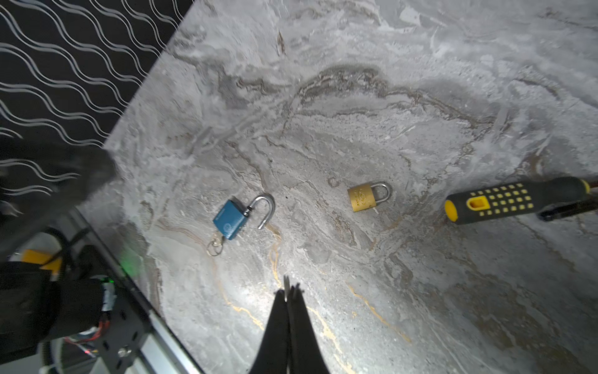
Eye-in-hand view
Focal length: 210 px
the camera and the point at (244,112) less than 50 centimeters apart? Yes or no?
yes
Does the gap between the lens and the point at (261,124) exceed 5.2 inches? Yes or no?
yes
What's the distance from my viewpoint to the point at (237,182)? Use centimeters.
Somewhere near 29.4 centimeters.
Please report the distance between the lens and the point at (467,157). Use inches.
8.2 inches.
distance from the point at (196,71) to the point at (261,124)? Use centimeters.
It comes to 20.2 centimeters.
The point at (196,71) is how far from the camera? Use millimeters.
That's 400 millimeters.
